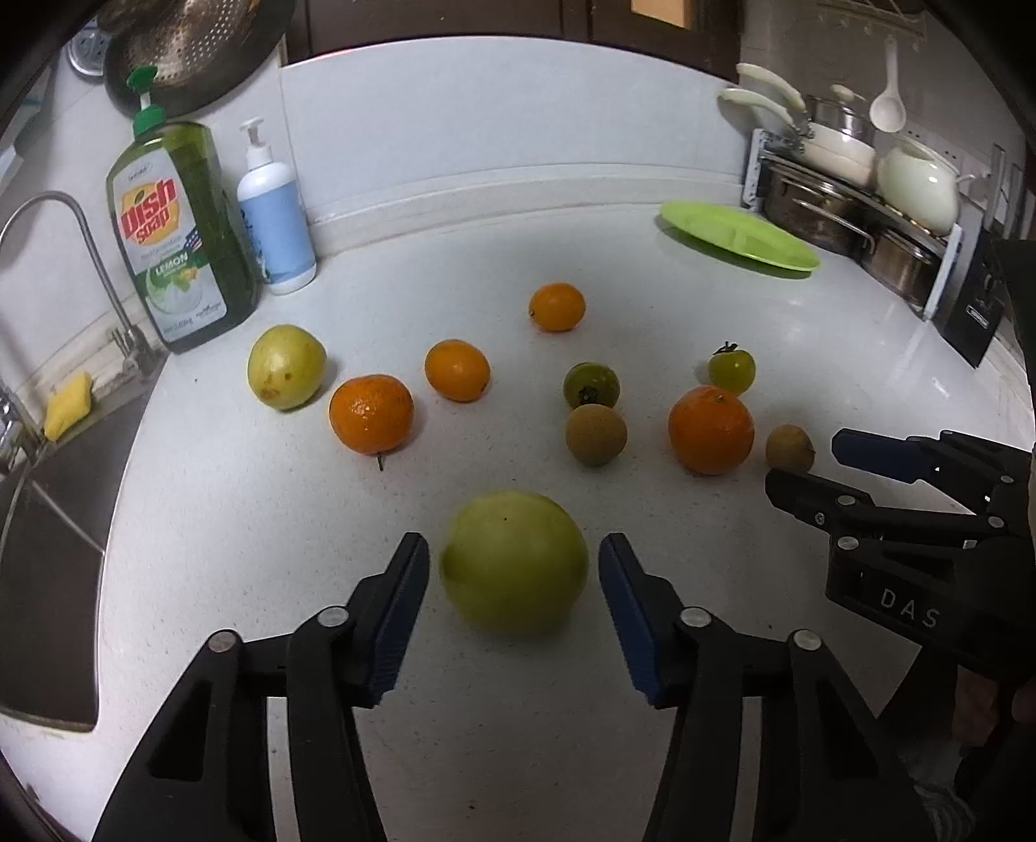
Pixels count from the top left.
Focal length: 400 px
What is the 3D position of the dish soap bottle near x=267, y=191 relative to the camera, given as x, y, z in inches with axes x right, y down, z forward?
(-8.7, -8.8, 10.0)
